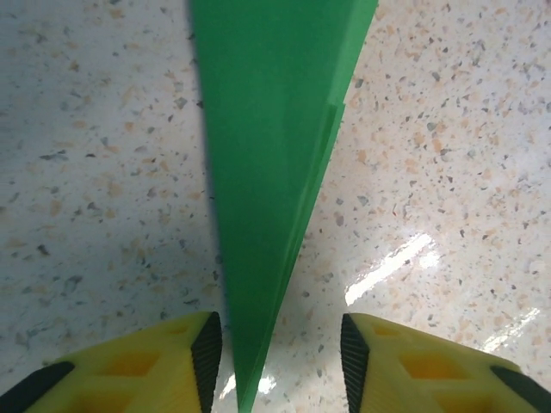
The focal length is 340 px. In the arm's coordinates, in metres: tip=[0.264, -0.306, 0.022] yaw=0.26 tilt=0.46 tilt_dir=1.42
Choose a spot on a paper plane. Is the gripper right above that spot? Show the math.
Paper plane: pixel (275, 156)
Going straight down, the gripper lands at: (273, 314)
Offset right in the picture ~ 0.000 m
Offset up in the picture ~ 0.049 m
Picture right, in the arm's axes = (cos(yaw), sin(yaw)) = (cos(0.26), sin(0.26)) = (0.966, 0.257)
Picture up, in the arm's axes = (-sin(yaw), cos(yaw)) = (-0.257, 0.966)
Move = offset right * picture right + offset up * picture up = 0.000 * (0.966, 0.257) + 0.049 * (-0.257, 0.966) = (-0.013, 0.047) m
Goal = tip + move = (0.264, -0.306) + (-0.013, 0.047) = (0.251, -0.259) m
Length of the move = sqrt((-0.013)**2 + 0.047**2) = 0.049 m
Lined up (within 0.02 m)? 0.049 >= 0.02, so no
